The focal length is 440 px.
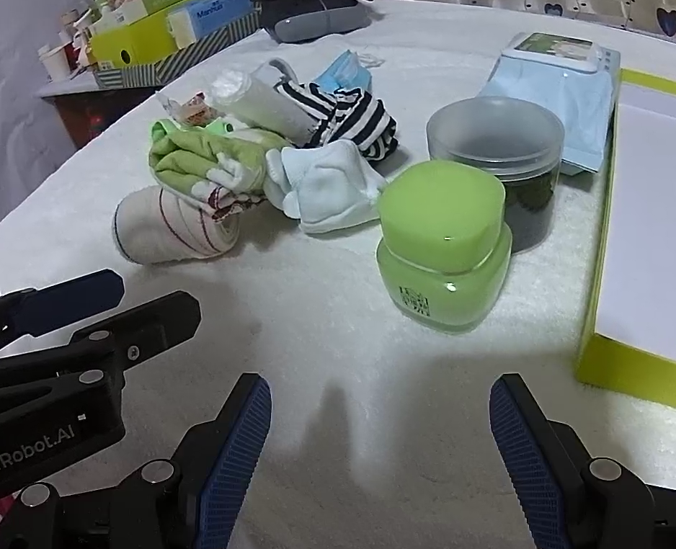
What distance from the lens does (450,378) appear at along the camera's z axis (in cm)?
17.9

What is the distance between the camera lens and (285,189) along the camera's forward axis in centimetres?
23.6

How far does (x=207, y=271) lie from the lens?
0.255 m

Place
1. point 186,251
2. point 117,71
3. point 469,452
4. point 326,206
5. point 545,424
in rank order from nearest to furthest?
point 545,424, point 469,452, point 326,206, point 186,251, point 117,71

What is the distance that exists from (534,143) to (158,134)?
29.0 centimetres

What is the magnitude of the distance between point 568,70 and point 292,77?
0.737 feet

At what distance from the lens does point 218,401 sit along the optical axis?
0.194 metres

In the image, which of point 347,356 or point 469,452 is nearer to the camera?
point 469,452

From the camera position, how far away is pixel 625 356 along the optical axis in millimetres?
135

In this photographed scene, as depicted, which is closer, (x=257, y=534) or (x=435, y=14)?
(x=257, y=534)

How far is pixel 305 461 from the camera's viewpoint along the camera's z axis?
6.57 inches

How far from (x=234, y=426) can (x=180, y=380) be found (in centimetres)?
12.6

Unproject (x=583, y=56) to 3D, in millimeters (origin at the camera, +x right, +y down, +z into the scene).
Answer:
(154, -141, 228)

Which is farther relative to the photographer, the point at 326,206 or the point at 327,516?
the point at 326,206

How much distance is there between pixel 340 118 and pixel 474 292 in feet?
0.495

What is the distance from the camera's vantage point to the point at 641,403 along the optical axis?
14.7 centimetres

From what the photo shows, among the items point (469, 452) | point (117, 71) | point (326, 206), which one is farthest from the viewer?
point (117, 71)

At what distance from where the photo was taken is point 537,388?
166 millimetres

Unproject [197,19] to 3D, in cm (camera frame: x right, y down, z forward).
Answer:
(-22.3, -38.8, 57.7)

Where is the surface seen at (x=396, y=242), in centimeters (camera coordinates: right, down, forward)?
(2.3, -1.2, 17.1)

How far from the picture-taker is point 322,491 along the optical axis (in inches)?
6.17

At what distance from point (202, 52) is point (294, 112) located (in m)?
0.446

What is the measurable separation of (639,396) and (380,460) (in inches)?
4.35
